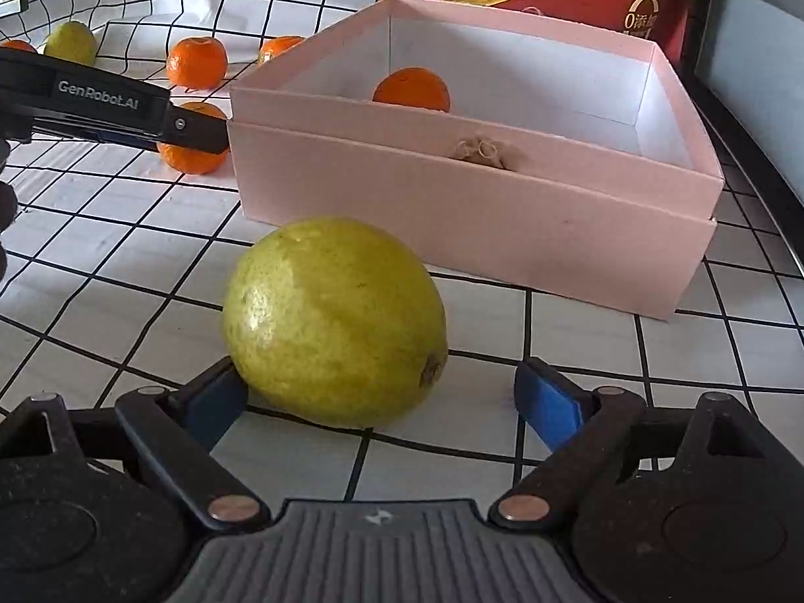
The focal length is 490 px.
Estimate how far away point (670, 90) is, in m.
0.228
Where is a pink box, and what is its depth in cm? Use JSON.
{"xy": [598, 209], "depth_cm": 16.0}
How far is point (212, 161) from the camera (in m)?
0.259
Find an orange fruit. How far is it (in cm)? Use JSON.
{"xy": [196, 63], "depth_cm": 34.1}
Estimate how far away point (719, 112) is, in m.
0.268
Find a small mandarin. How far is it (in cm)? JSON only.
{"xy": [412, 87], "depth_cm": 26.8}
